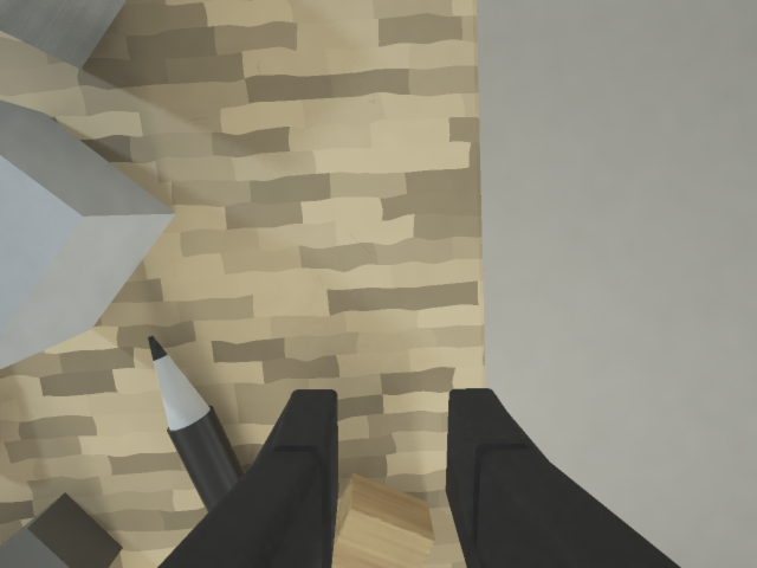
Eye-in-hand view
How far does the camera sit from the marker? 6.9 in from the camera.
Relative to my gripper, is the marker on the left or the right? It's left for the marker.
need to line the fingers up with the block near (63, 233), which way, left or right? Hmm, left.
Is the gripper lined up with the spot at (468, 133) to within 2 in? Return a boolean. False
How much more forward travel do the fingers need to be level with the block near (63, 233)? Approximately 1.4 in.
Please estimate how far the block near (381, 528) lies ahead of the gripper tips along its pointing axis. 2.7 in forward.
What distance lies between the spot at (395, 451) and the tips of the gripper? approx 4.4 in
Teleop check — nudging the hand 7 in forward, would it still be short of the spot at (468, 133)? Return a boolean. False
